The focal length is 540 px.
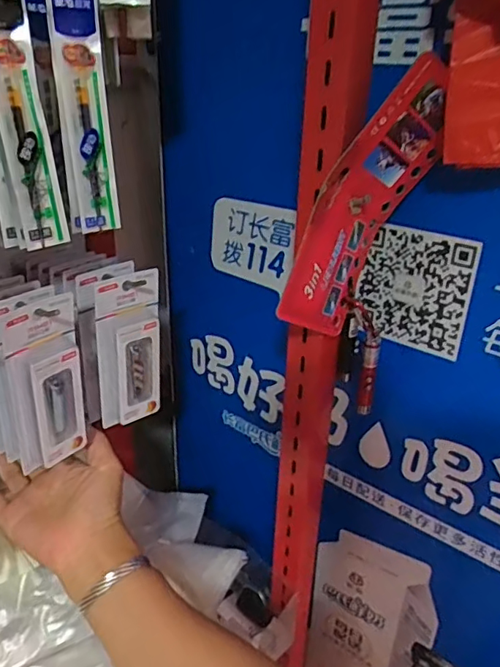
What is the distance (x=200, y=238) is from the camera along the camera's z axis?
1.775ft

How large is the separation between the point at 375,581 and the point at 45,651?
0.316 m

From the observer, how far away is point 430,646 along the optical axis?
0.522m

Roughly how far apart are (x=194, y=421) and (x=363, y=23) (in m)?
0.466

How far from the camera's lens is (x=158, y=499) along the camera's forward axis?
1.983 ft

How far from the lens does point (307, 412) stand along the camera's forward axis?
428 mm

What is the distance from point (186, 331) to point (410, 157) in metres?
0.329

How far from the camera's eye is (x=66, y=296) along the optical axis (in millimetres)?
390

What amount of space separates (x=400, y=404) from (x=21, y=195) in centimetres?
32.9

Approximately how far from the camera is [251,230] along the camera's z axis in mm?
495

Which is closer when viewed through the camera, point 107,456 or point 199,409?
point 107,456

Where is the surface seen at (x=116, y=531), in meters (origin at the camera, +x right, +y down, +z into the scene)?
(-0.104, 0.155, 0.419)

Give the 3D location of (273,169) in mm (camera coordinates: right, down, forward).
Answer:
(20, -140, 455)

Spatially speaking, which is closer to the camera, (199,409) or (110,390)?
(110,390)

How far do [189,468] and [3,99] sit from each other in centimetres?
48.7

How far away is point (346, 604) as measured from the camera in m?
0.582

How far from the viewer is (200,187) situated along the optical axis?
520mm

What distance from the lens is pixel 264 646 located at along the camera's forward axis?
503 millimetres

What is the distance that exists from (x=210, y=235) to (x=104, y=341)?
0.166 metres

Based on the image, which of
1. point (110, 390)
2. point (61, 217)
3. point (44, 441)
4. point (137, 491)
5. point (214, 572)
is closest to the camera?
point (61, 217)

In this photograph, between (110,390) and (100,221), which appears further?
(110,390)

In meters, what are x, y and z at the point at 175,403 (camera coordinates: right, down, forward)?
(-0.093, 0.086, 0.663)

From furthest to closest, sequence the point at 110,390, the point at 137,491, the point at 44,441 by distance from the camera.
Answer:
the point at 137,491
the point at 110,390
the point at 44,441
